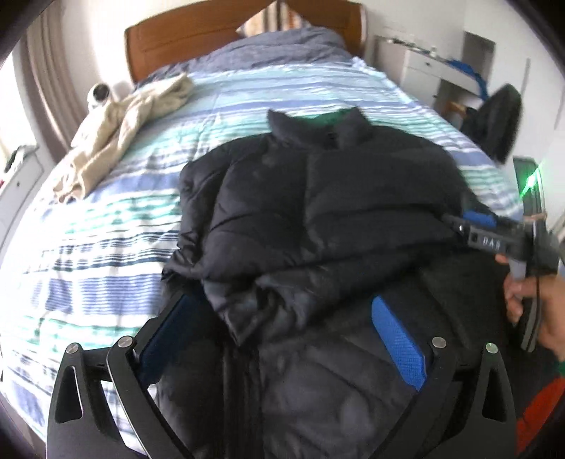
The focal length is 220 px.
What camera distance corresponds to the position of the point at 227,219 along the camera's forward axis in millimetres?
197

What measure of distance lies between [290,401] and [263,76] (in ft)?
3.31

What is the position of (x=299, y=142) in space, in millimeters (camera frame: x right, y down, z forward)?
(30, -148, 331)

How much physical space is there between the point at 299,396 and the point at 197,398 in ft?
0.24

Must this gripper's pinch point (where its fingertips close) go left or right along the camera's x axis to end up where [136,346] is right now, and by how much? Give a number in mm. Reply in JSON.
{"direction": "left", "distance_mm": 55}

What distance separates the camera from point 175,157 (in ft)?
1.17

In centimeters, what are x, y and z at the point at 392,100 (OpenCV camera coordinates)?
(38.9, -46.6, 58.3)

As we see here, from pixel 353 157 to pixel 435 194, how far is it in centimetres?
11.2

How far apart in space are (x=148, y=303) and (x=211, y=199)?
13.5 centimetres

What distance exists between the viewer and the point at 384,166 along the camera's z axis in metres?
0.23

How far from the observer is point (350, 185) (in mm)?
217

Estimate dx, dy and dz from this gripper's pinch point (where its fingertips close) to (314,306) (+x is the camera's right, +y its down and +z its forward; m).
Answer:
(0.024, 0.017, 0.018)

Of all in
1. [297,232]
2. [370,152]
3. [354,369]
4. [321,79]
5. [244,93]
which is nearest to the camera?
[354,369]

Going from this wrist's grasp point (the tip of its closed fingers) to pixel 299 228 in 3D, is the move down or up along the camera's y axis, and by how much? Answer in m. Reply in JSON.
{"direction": "up", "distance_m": 0.040}

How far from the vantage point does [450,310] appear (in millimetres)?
139

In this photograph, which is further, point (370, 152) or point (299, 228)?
point (370, 152)

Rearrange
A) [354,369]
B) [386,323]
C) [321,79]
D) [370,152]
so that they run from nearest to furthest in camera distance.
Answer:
[386,323]
[354,369]
[370,152]
[321,79]

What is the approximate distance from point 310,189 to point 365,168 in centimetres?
7.2

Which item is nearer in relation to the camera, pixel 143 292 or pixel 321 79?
pixel 143 292

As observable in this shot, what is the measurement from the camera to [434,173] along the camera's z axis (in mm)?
225

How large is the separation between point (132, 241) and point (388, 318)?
29.5 centimetres

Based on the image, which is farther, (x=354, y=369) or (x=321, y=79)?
(x=321, y=79)

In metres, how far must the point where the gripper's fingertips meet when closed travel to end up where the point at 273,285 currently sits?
0.03

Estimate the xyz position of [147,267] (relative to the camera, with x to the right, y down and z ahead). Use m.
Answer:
(-0.159, 0.039, 0.222)

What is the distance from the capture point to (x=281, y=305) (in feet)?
0.50

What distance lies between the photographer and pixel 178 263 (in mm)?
187

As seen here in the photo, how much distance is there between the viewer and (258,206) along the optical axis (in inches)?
7.73
